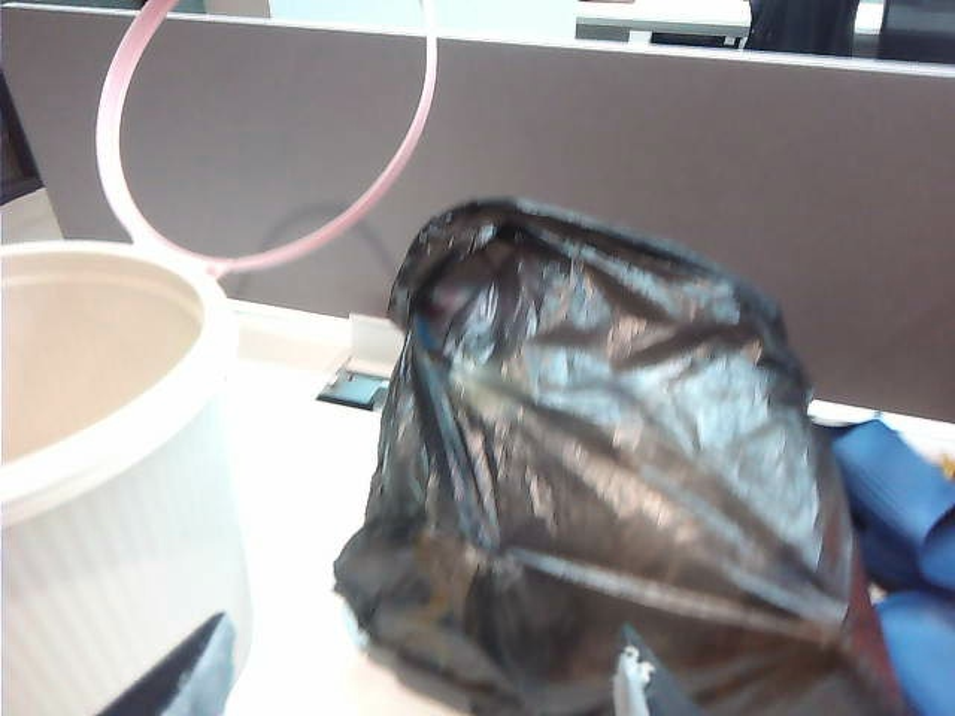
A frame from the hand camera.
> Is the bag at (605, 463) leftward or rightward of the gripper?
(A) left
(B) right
B
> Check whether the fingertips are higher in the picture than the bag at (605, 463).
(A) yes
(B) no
B
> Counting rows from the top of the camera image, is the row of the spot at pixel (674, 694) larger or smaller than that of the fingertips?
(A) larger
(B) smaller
A
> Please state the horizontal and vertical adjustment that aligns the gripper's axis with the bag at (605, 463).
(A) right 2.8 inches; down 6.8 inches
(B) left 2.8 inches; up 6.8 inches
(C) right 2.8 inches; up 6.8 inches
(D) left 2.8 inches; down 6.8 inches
A
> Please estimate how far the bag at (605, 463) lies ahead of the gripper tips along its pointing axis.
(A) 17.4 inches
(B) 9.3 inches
B
